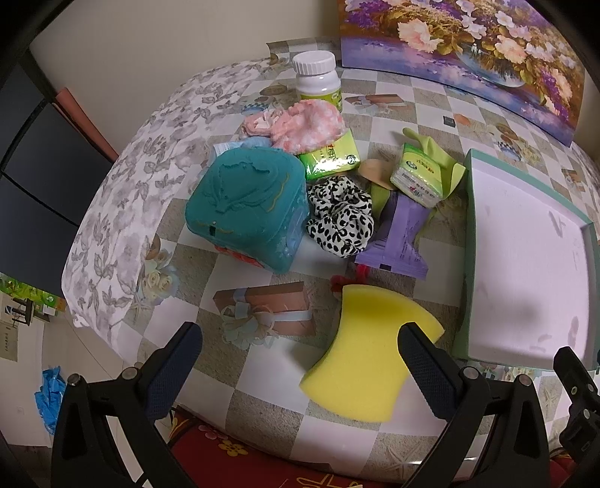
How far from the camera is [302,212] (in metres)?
0.19

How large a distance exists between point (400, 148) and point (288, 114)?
0.14 metres

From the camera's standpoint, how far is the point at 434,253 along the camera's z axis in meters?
0.20

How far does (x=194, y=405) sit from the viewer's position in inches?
7.13

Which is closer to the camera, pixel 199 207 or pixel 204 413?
pixel 199 207

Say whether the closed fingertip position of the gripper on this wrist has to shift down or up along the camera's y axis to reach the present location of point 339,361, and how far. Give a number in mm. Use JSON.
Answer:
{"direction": "down", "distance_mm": 34}

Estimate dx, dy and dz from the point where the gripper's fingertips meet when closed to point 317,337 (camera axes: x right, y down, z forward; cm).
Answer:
(1.6, 3.4, 5.9)

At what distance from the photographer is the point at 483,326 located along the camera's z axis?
157mm

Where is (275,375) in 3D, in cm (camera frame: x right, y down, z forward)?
(-2.0, 10.4, 18.3)

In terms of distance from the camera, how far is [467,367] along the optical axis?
6.1cm

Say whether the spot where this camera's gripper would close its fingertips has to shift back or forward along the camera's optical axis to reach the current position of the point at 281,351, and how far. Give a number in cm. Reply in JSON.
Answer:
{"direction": "forward", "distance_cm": 6.0}

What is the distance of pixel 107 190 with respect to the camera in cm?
35.5

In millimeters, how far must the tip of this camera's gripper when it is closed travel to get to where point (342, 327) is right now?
33

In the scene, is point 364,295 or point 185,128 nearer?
point 364,295

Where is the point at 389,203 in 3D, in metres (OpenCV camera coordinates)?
(0.080, -0.048, 0.188)

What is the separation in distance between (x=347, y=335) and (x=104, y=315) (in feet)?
1.11

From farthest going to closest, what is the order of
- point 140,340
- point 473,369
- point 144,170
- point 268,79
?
point 268,79 → point 144,170 → point 140,340 → point 473,369

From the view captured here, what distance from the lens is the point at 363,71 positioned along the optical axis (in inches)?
12.89

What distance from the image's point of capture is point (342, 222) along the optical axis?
0.18m

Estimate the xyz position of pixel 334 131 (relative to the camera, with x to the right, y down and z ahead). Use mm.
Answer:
(34, -123, 198)

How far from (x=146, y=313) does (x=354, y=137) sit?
1.124ft

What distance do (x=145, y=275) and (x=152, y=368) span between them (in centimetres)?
23.6

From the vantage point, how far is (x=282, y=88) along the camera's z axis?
0.34m

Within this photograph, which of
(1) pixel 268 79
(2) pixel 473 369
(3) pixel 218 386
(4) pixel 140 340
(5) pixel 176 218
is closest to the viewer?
(2) pixel 473 369

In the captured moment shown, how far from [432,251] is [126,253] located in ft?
1.28

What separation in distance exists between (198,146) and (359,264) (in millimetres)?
311

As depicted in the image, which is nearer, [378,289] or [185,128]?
[378,289]
